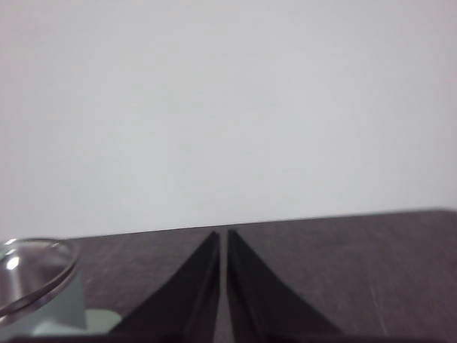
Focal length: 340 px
measured depth of the lid seen at (18, 271)	326 mm.
TCP correction for the lid seen at (18, 271)	194 mm to the left / 144 mm down.
